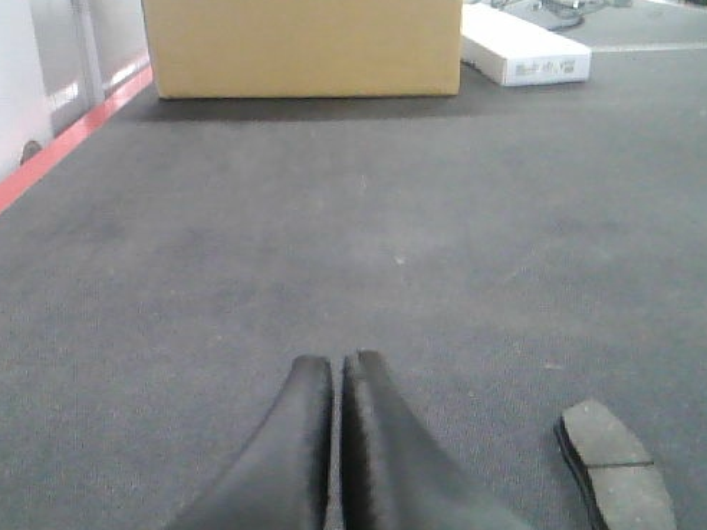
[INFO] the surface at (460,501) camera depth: 8.0 cm
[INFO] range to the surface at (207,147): 84.9 cm
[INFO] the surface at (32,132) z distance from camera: 90.8 cm
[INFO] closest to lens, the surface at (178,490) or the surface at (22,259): the surface at (178,490)
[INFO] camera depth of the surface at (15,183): 80.0 cm
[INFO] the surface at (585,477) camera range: 33.9 cm
